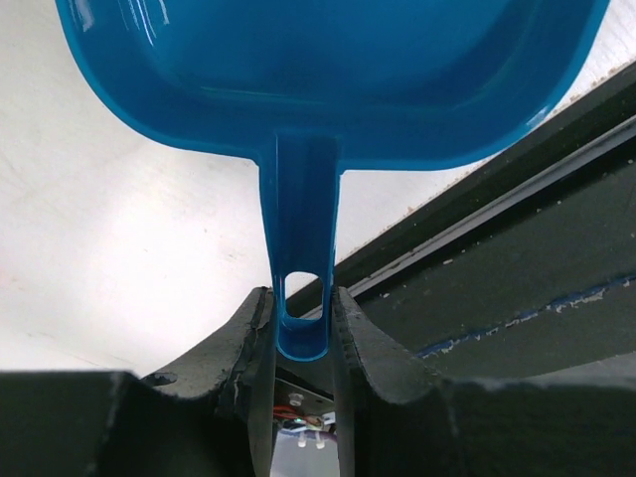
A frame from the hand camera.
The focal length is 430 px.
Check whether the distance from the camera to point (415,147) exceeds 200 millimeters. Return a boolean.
False
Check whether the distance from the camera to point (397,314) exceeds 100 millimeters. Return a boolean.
True
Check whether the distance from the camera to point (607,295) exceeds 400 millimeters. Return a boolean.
False
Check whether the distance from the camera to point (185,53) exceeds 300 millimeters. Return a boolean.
False
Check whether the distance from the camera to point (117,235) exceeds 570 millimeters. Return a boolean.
False
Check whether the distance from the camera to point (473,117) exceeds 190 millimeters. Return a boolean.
False
